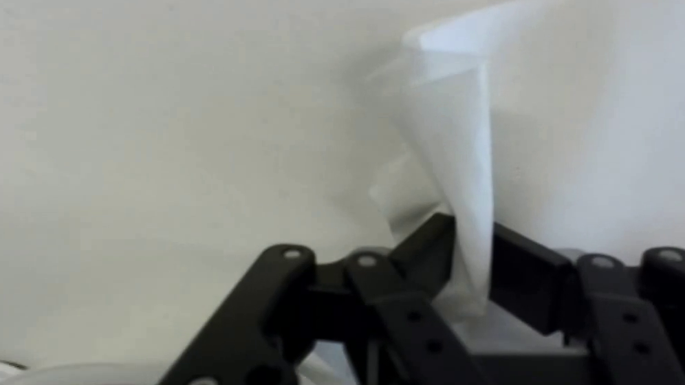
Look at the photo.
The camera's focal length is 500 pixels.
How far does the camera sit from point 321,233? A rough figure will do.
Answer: 17 cm
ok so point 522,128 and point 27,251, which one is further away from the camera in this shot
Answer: point 27,251
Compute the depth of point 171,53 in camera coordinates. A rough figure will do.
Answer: 15 cm
